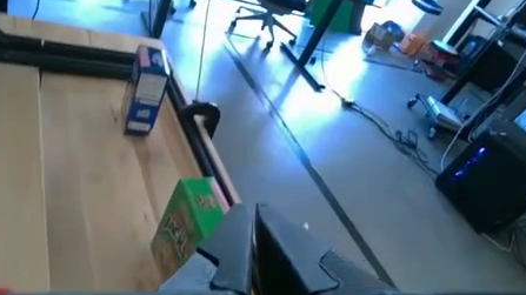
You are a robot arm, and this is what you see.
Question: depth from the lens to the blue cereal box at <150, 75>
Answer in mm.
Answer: 556 mm.

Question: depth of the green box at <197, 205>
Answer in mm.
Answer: 378 mm.

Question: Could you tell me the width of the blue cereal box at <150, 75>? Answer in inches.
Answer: 2.3 in.

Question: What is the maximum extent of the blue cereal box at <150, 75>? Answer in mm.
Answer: 141 mm.

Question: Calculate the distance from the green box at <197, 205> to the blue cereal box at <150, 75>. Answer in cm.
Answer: 25.4 cm.

